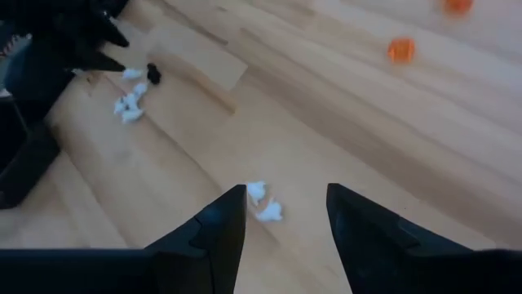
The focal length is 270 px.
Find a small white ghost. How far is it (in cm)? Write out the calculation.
Position in the image: (271, 215)
Opposite edges: (263, 222), (280, 205)
Apparent size = √((280 - 263)² + (222 - 205)²) = 24 px
Real size ≈ 2.4 cm
Distance from the camera = focal length × real size / apparent size = 270 × 2.4 / 24 = 27.0 cm
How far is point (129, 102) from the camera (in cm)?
38.3
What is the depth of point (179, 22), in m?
0.40
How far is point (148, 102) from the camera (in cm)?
38.1
